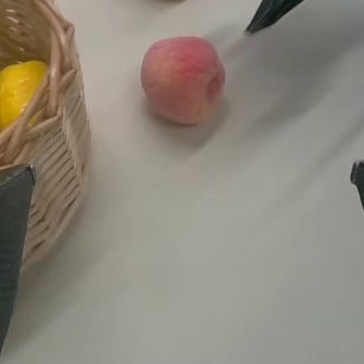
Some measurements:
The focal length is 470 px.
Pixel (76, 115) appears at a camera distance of 9.5in.
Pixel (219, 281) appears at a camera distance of 10.7in.
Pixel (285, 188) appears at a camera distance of 12.1in.
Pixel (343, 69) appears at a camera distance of 14.4in.
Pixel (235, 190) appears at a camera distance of 12.1in.
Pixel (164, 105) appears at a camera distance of 12.1in.
